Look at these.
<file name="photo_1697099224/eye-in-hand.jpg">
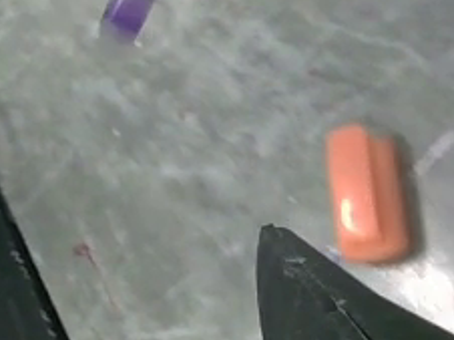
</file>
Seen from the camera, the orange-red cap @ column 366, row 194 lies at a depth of 26 cm.
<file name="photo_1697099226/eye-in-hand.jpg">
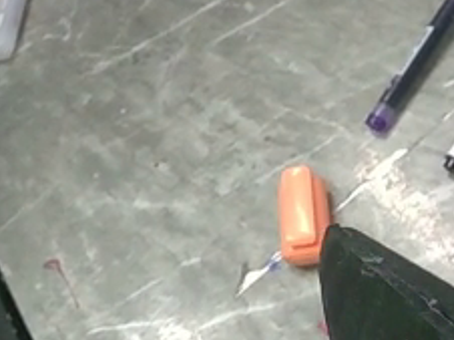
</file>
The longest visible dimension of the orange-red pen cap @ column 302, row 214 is 5 cm.
